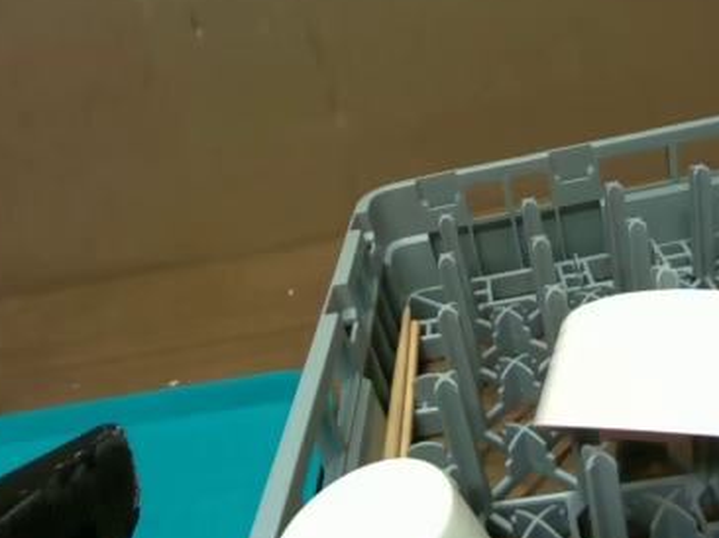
1. I'm aiming for the thin wooden stick at x=405, y=330: left or right from here?
[A] left
[B] right
[A] left
2. Is the thin wooden stick at x=405, y=330 beyond where the jaws end up after a 60 cm advance along their pointing direction?
[A] Yes
[B] No
[B] No
